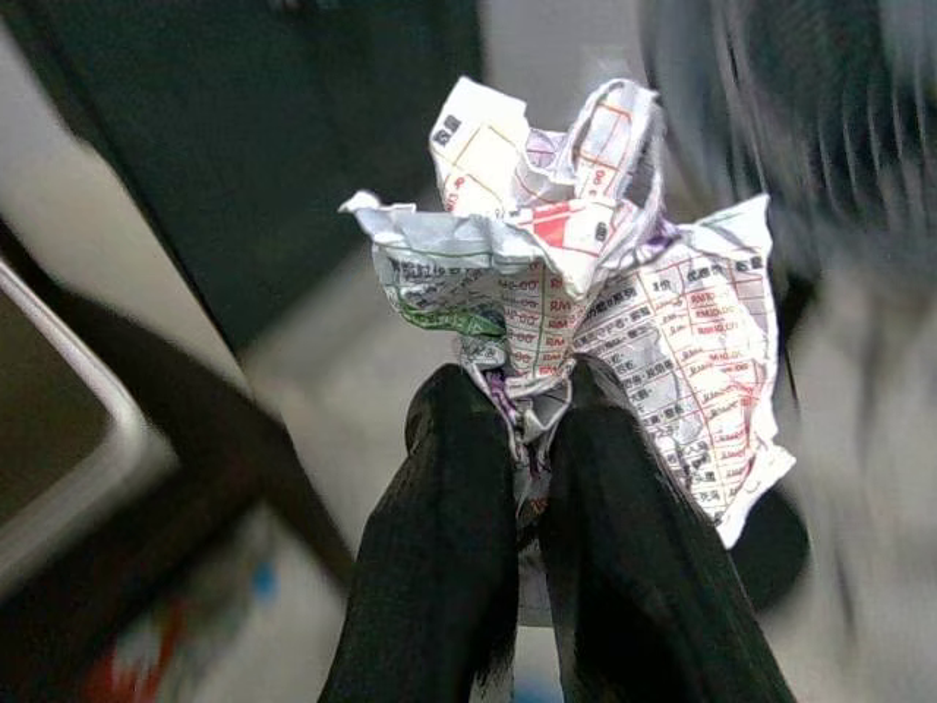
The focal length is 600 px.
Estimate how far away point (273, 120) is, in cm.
89.6
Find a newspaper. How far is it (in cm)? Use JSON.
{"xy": [551, 259], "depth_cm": 7.0}
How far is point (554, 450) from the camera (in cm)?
7.5
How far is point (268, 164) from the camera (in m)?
0.915
